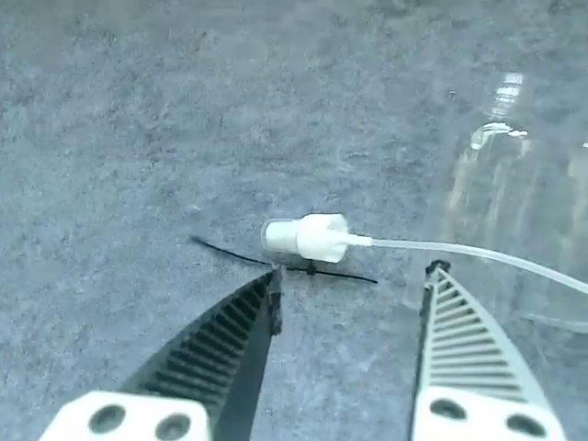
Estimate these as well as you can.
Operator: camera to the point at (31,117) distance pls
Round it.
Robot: ~12 inches
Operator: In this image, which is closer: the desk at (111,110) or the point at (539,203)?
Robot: The point at (539,203)
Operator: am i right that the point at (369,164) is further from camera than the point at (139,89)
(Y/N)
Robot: N
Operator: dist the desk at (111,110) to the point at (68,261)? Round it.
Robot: ~4 inches
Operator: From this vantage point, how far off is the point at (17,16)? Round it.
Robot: ~12 inches
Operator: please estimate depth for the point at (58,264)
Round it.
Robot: ~11 inches
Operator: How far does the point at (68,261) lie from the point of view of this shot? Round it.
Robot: ~11 inches
